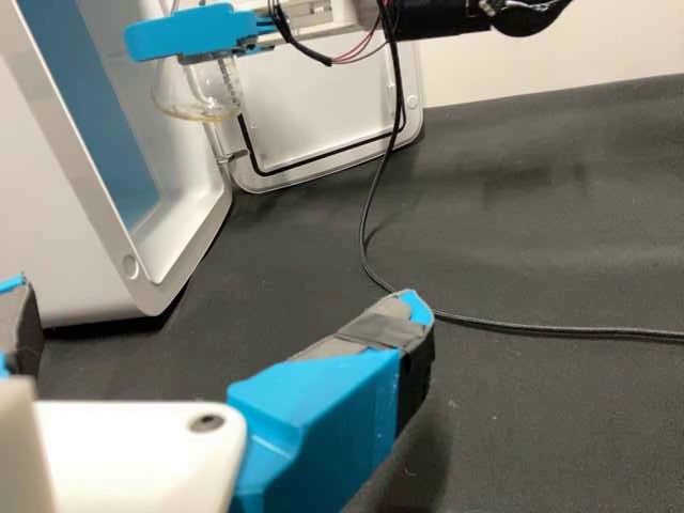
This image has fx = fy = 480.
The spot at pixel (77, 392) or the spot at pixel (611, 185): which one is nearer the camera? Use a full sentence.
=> In this photo, of the spot at pixel (77, 392) and the spot at pixel (611, 185), the one closer to the camera is the spot at pixel (77, 392).
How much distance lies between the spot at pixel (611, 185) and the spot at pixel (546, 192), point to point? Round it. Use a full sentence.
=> Taking depth into account, the spot at pixel (611, 185) and the spot at pixel (546, 192) are 5 cm apart.
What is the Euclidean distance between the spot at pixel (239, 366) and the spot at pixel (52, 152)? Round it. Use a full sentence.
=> The spot at pixel (52, 152) lies at a distance from the spot at pixel (239, 366) of about 18 cm.
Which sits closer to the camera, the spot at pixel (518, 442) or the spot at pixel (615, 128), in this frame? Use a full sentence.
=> Between the spot at pixel (518, 442) and the spot at pixel (615, 128), the one more in the foreground is the spot at pixel (518, 442).
